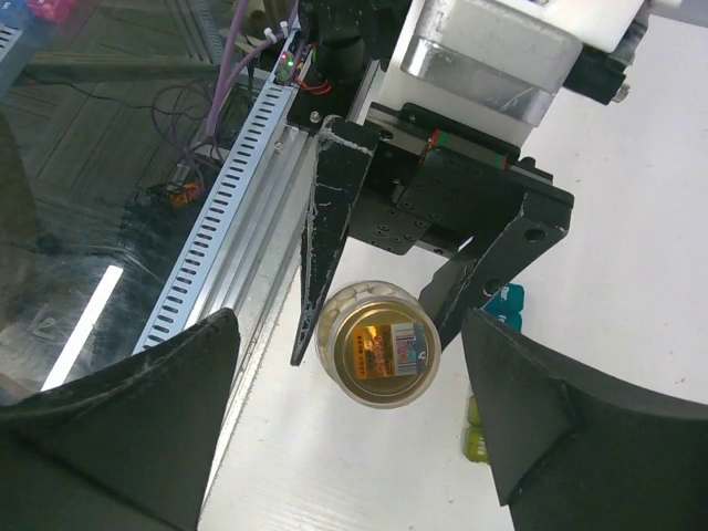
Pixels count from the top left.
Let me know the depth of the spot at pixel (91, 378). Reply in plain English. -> I'd say 8.7 centimetres.
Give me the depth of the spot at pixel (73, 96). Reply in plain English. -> Roughly 55.1 centimetres.
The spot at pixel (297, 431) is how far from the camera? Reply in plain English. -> It's roughly 41.1 centimetres from the lens.
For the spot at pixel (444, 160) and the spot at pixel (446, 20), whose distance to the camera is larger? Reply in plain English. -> The spot at pixel (444, 160) is deeper.
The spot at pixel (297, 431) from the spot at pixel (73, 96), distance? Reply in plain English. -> Close to 50.8 centimetres.
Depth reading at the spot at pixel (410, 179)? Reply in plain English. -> 18.3 centimetres or so.
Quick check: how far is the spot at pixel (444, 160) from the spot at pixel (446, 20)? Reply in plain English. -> Straight line: 6.2 centimetres.
